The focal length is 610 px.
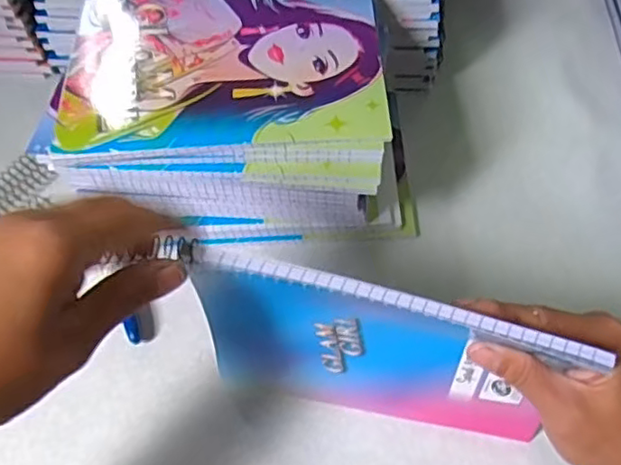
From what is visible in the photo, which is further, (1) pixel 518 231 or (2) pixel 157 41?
(1) pixel 518 231

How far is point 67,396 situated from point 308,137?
0.221 m

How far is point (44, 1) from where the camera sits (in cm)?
50.3

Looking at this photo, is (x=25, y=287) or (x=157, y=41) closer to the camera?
(x=25, y=287)

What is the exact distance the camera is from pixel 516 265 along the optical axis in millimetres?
440

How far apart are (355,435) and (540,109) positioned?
0.327 meters

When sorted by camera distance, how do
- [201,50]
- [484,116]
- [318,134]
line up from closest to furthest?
[318,134]
[201,50]
[484,116]

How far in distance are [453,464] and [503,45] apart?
0.385 meters

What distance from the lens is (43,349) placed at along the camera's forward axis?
23.1 cm

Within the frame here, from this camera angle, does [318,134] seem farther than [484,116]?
No

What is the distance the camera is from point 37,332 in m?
0.228

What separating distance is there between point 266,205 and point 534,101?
0.883 ft

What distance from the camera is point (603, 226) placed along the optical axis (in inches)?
17.87

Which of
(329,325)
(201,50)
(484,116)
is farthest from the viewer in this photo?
(484,116)

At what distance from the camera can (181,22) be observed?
0.419 meters

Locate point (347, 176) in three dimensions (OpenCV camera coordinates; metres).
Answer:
(0.023, -0.034, 0.372)

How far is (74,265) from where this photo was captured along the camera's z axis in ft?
0.783

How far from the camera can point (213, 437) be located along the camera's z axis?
380mm

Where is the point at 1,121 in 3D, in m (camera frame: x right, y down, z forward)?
(-0.249, -0.091, 0.524)

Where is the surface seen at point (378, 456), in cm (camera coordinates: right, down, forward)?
(4.2, 13.6, 36.9)

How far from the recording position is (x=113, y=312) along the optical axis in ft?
0.836

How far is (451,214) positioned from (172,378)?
0.231 metres

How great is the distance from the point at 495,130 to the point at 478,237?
0.113 metres
